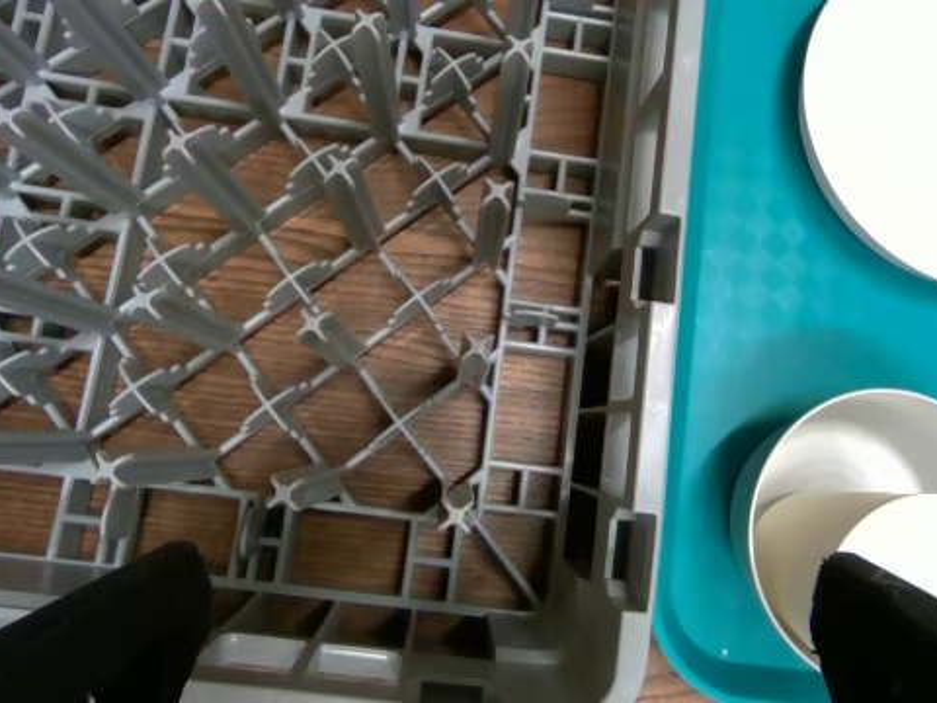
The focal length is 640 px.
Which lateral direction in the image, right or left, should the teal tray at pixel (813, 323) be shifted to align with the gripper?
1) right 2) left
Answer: 2
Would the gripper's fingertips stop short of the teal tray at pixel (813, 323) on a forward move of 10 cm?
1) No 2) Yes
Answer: 2
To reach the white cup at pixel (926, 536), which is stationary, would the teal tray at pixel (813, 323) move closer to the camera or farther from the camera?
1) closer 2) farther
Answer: 1
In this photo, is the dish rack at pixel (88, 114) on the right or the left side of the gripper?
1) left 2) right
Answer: 1
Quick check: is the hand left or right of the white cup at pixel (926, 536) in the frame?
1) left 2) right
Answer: 1
